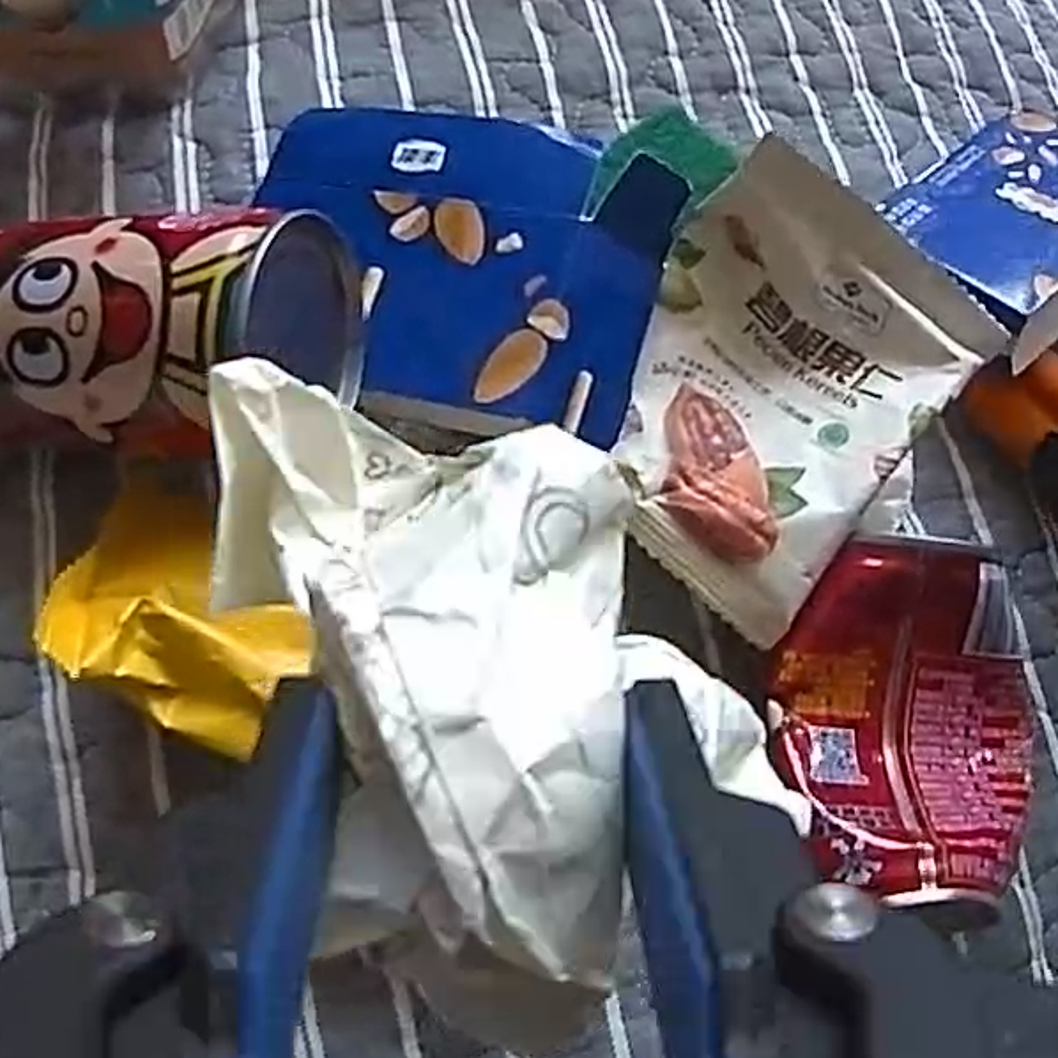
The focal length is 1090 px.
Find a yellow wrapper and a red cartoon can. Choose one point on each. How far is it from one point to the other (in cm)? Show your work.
Yellow wrapper: pixel (131, 625), depth ≈ 19.3 cm
Red cartoon can: pixel (82, 329), depth ≈ 20.3 cm
Offset across the image ≈ 5.7 cm
Depth offset = 20.3 − 19.3 = 1.0 cm
Total distance = √(offset across the image² + depth offset²) = √(5.7² + 1.0²) = 5.8 cm
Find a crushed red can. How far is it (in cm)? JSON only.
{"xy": [897, 697], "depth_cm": 21.6}
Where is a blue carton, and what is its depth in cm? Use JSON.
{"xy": [1027, 209], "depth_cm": 27.4}
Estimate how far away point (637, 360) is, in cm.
24.2
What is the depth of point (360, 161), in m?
0.26
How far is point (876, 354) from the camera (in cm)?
23.9
